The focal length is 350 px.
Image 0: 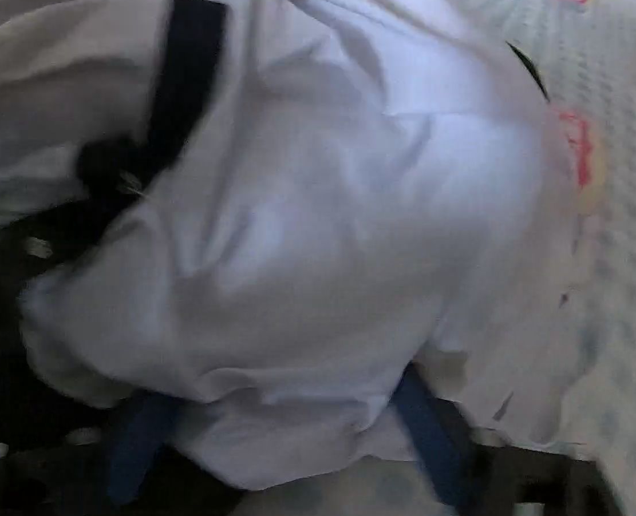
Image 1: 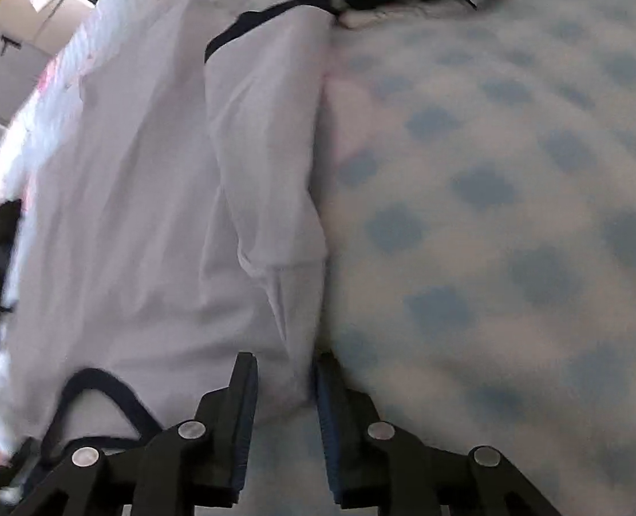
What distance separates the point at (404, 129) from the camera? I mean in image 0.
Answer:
104 millimetres
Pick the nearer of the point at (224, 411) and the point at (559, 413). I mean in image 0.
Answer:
The point at (224, 411)
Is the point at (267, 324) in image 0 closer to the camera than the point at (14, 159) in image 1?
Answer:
Yes
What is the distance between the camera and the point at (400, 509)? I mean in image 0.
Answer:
104 millimetres
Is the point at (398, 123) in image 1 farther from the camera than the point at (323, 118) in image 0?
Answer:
Yes
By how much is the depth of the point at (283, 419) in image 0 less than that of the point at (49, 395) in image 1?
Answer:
111 millimetres
